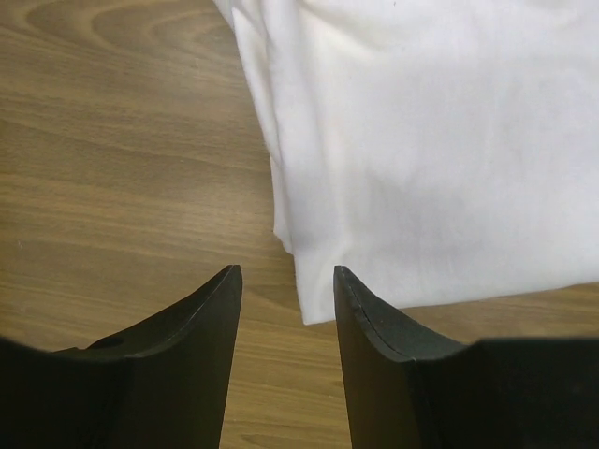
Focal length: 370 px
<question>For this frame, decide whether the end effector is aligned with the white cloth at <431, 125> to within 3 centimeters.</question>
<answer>No.</answer>
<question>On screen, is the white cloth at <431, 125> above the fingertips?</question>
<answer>Yes.</answer>
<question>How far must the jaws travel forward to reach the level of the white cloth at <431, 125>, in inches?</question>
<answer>Around 3.4 inches.</answer>
